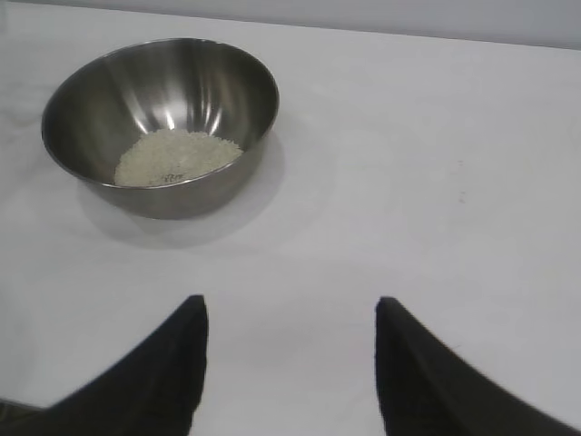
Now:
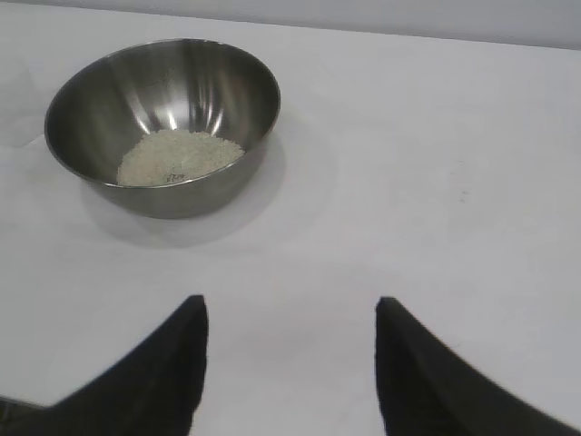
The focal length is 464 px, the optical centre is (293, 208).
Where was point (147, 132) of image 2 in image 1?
[145, 131]
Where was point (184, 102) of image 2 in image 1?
[182, 101]
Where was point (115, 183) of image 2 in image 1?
[113, 183]
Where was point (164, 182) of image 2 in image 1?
[163, 182]
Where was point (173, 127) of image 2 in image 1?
[171, 127]
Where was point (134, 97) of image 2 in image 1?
[132, 97]
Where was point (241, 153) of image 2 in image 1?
[240, 152]
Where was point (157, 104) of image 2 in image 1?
[155, 103]
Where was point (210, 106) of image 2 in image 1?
[208, 106]
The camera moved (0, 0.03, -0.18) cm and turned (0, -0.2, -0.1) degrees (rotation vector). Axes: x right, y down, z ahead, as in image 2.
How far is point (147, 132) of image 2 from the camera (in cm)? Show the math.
In image 1: (145, 131)
Lens distortion: small
Corrected for the turn = (145, 131) rotated by (0, 0.2, 0.1) degrees = (147, 131)
Disparity in y = 131 - 132 = -1 px, too small to triangulate
Estimated depth: about 49.4 cm
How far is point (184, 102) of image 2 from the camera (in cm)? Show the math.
In image 1: (182, 101)
Lens distortion: small
Corrected for the turn = (182, 101) rotated by (0, 0.2, 0.1) degrees = (184, 101)
Disparity in y = 101 - 102 = -1 px, too small to triangulate
Estimated depth: about 50.7 cm
